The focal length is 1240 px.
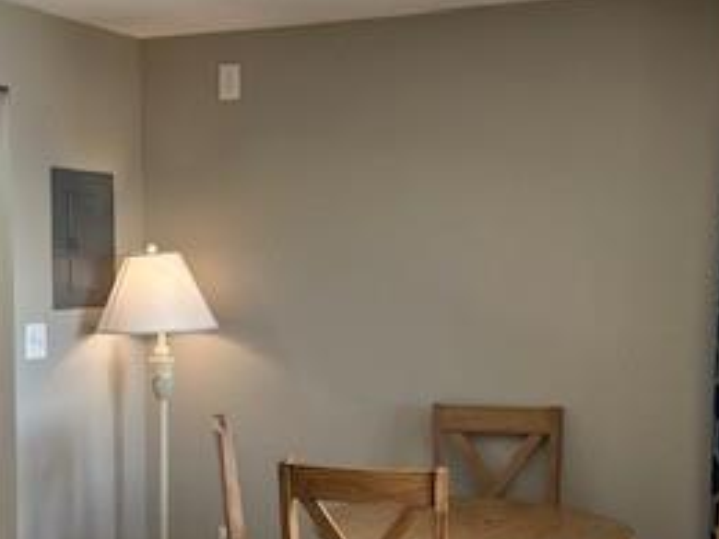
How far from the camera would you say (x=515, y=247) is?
4.17 metres

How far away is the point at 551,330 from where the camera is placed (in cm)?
411

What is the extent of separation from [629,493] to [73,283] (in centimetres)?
200

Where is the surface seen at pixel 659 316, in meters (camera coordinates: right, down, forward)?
(0.94, 0.15, 3.98)

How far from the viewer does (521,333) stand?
13.6 feet

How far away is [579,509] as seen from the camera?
396 centimetres

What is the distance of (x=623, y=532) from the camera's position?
354 centimetres

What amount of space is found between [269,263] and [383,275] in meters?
0.44

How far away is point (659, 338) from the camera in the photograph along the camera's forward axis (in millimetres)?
3977

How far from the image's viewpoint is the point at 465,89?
4.24 metres

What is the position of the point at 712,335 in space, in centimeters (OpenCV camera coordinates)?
(108, 21, 391)

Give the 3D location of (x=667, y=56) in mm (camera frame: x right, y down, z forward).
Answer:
(952, -657, 3985)

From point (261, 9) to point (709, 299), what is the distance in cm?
173

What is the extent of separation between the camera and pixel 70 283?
4.26m

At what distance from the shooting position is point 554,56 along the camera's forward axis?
13.5 feet

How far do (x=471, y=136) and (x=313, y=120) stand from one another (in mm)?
589

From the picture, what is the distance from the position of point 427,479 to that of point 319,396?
60.9 inches

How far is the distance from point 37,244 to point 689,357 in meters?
2.14
